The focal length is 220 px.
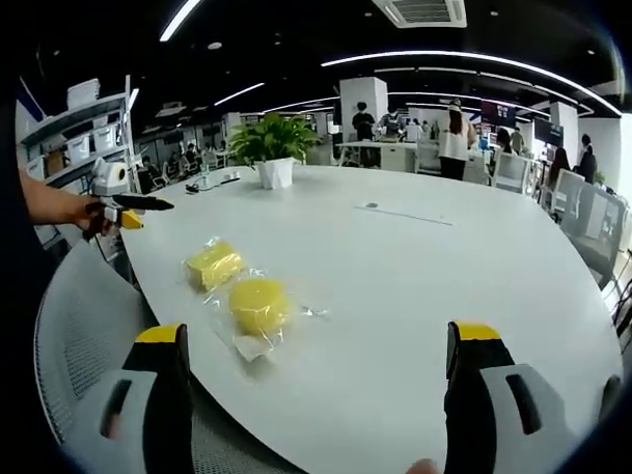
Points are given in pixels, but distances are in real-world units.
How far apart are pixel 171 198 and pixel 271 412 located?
3.974ft

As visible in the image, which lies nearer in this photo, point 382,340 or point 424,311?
point 382,340

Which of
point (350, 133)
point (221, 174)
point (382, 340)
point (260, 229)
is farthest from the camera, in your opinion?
point (350, 133)

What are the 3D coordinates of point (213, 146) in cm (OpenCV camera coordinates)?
(-313.8, -272.2, 573.1)

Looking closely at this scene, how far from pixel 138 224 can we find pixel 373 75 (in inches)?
246.83

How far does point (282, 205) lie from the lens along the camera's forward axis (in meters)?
0.689

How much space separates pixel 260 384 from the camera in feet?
0.623

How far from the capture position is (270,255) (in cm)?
42.7

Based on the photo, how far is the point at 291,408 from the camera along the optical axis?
0.165 m

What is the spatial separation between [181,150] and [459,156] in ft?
22.129

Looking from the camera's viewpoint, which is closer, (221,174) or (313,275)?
(313,275)

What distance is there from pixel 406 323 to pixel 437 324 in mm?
44

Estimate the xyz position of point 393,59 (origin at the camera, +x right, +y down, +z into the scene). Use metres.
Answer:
(1.700, -3.868, 3.382)

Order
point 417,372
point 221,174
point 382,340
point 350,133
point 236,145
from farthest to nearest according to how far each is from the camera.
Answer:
point 350,133, point 221,174, point 236,145, point 382,340, point 417,372

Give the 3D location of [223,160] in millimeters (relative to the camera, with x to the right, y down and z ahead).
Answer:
(-2589, -2129, 5468)

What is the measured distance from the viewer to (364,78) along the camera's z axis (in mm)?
4525

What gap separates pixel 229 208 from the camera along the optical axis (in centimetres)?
71.6

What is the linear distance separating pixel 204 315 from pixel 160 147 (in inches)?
269.11

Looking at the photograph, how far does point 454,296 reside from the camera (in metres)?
0.274

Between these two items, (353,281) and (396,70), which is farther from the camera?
(396,70)

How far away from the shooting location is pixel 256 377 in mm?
198

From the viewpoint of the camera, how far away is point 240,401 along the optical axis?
16.8cm

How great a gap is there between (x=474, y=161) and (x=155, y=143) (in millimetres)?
7386
